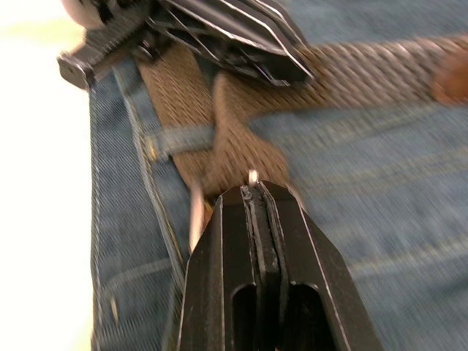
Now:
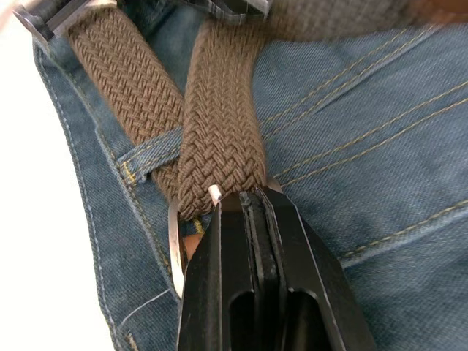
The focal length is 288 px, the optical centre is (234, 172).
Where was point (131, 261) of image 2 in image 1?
moved
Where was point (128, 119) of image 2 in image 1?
moved
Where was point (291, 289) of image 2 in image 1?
on the gripper
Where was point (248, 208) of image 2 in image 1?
on the gripper
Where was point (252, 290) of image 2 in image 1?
on the gripper
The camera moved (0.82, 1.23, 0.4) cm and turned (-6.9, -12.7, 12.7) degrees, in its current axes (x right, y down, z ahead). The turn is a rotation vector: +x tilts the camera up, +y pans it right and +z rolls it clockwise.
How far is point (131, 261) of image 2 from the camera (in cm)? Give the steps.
Same point in image 1: it moved, so can't triangulate
Estimated depth ≈ 10.8 cm
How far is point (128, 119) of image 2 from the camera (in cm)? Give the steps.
Same point in image 1: it moved, so can't triangulate
Estimated depth ≈ 12.1 cm
